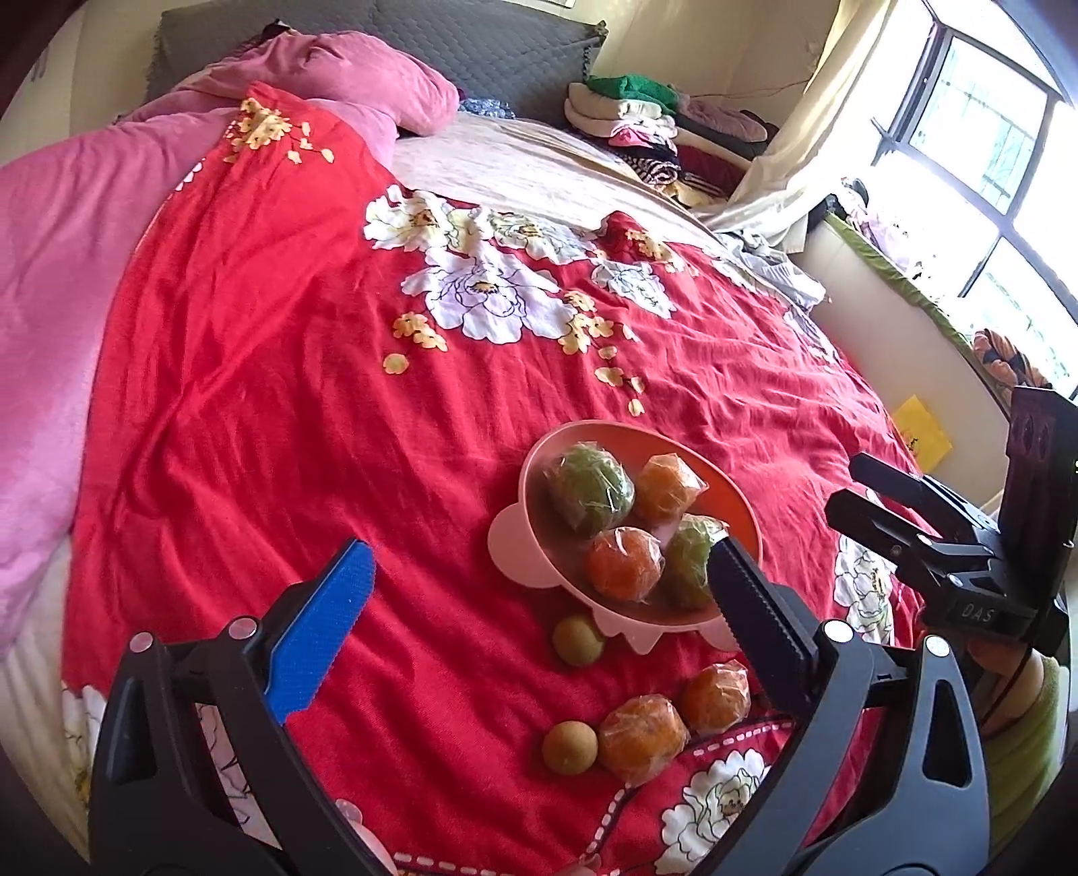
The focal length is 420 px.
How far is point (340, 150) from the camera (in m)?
0.301
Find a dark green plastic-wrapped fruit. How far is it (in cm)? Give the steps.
Location: (593, 490)
Opposite edges: (561, 515), (618, 463)
Apparent size = √((618 - 561)² + (515 - 463)²) = 77 px
True size ≈ 4.2 cm
Distance from the camera = focal length × true size / apparent size = 420 × 4.2 / 77 = 22.9 cm
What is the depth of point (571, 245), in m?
0.497
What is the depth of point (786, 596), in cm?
7.8
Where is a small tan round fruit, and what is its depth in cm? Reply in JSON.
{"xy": [571, 746], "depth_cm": 14.2}
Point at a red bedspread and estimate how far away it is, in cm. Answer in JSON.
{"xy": [252, 427], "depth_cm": 20.0}
